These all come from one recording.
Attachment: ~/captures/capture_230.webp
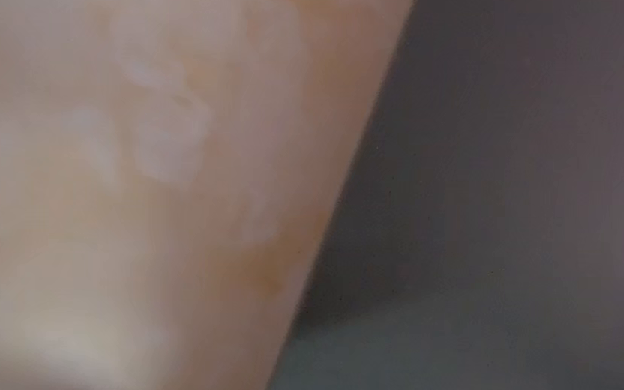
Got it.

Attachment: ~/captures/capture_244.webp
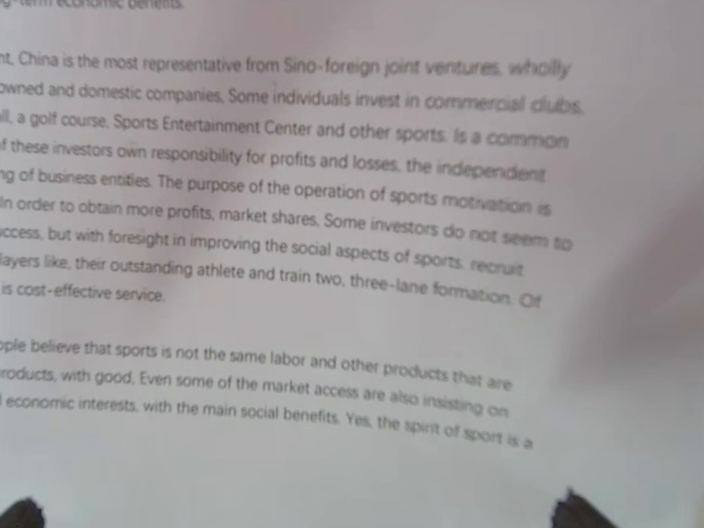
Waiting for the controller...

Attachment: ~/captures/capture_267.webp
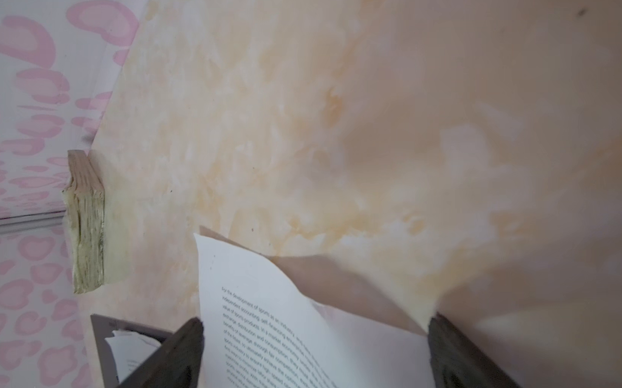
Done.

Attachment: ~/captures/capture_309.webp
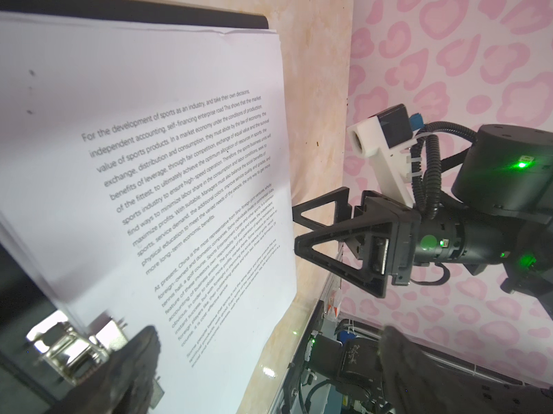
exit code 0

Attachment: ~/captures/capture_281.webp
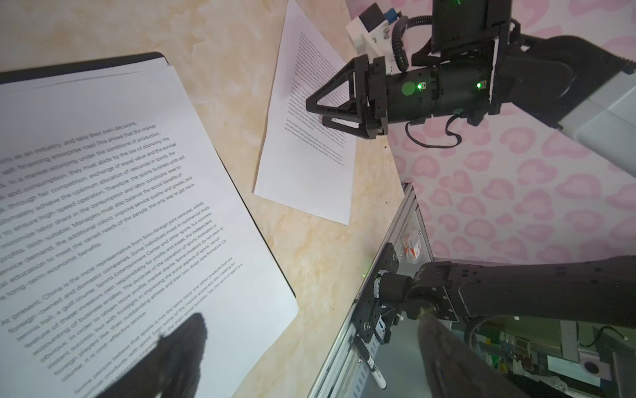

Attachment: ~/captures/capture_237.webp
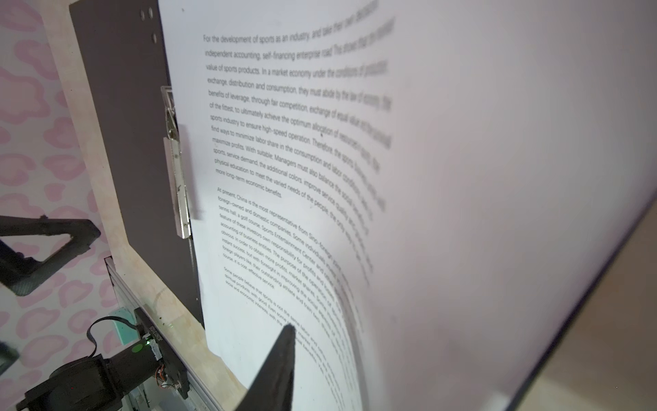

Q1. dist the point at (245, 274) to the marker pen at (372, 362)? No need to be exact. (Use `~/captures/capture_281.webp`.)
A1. 0.31 m

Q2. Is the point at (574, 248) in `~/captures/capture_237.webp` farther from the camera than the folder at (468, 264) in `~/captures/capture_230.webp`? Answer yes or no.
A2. no

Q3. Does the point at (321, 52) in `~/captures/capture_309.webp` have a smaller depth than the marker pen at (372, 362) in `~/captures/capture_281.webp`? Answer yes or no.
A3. yes

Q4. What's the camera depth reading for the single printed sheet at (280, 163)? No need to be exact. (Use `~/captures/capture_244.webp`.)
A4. 0.12 m

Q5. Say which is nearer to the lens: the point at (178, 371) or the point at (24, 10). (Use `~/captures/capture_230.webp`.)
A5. the point at (24, 10)

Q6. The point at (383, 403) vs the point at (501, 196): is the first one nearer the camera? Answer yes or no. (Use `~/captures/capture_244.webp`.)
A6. no

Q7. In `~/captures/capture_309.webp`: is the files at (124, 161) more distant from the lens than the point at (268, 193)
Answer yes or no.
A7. no

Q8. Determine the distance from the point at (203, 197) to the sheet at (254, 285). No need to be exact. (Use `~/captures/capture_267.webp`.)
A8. 0.07 m

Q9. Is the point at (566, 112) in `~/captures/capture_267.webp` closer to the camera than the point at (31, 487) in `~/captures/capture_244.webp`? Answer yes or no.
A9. yes

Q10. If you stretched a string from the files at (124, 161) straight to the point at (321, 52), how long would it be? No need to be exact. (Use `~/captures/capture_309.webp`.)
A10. 0.32 m

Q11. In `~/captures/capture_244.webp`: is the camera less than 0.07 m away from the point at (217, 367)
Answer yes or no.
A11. no

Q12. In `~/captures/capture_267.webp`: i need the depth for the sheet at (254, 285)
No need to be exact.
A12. 0.15 m

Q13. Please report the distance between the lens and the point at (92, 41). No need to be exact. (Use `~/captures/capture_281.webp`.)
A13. 0.18 m

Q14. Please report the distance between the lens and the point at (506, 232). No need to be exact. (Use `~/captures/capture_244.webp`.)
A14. 0.11 m

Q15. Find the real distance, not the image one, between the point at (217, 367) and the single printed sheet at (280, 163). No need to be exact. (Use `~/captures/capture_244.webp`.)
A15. 0.05 m

